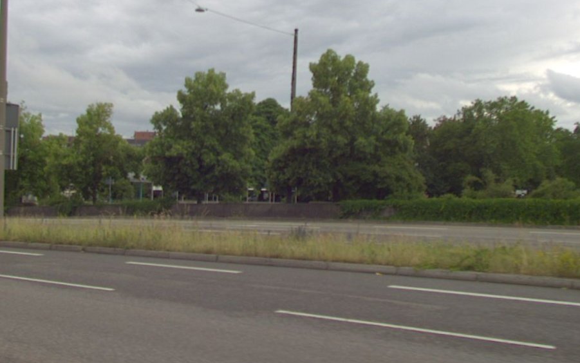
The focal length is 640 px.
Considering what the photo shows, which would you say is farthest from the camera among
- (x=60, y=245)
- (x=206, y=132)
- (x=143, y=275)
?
(x=206, y=132)

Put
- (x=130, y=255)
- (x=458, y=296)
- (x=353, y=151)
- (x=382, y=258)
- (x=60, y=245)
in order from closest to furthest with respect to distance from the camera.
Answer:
(x=458, y=296), (x=382, y=258), (x=130, y=255), (x=60, y=245), (x=353, y=151)

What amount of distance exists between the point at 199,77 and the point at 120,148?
962 cm

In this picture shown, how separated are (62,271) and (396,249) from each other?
8.03 m

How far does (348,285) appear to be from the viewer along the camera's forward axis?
1147 cm

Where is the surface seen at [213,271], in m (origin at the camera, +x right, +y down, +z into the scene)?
(-1.61, 1.81, 13.27)

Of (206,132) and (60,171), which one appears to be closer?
(206,132)

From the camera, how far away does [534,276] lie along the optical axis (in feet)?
40.4

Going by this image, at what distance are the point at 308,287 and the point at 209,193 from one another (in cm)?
3125

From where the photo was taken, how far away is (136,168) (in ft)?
161

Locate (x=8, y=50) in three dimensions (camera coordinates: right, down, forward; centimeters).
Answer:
(-984, -445, 2145)

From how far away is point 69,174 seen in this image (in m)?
47.3

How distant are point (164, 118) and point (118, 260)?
90.8ft

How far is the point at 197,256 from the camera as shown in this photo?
15293 mm

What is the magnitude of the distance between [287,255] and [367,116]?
23105mm

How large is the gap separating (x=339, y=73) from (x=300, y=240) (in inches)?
850

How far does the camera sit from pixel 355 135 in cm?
3665

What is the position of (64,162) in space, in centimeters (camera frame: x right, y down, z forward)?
(-1704, -143, 4697)

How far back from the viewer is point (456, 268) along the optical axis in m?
12.8

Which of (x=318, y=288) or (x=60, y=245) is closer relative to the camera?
(x=318, y=288)

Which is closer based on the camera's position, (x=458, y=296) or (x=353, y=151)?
(x=458, y=296)

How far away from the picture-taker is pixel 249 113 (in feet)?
141

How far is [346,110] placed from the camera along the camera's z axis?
3559cm
